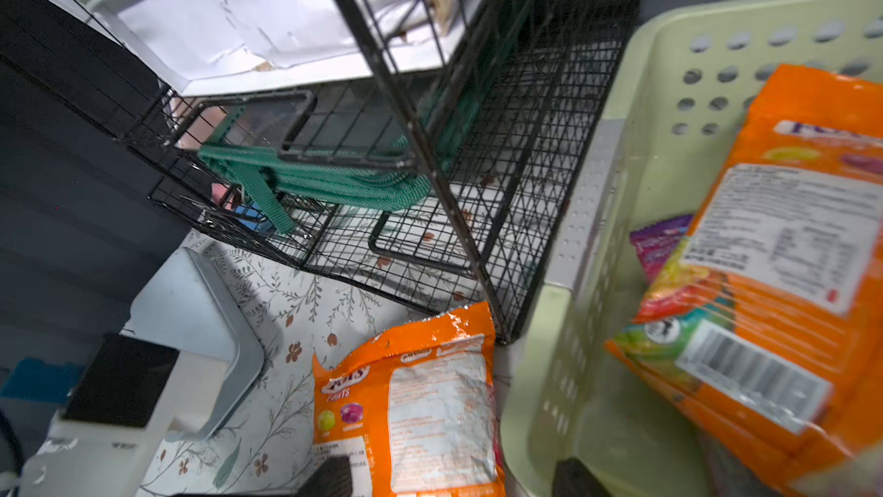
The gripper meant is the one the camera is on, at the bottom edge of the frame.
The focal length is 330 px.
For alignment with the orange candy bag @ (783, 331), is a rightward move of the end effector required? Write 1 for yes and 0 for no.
1
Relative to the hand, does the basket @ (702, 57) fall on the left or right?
Confirmed: right.
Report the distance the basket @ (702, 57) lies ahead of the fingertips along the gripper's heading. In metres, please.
About 0.13 metres.
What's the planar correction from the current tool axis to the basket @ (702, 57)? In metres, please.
To center the basket @ (702, 57) on the tool axis, the gripper moves 0.12 metres to the right and 0.11 metres up.
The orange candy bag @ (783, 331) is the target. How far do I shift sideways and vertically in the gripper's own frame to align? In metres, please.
Move the gripper 0.10 metres to the right and 0.03 metres up.
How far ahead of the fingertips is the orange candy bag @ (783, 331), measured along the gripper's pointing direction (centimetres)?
The orange candy bag @ (783, 331): 3 centimetres.
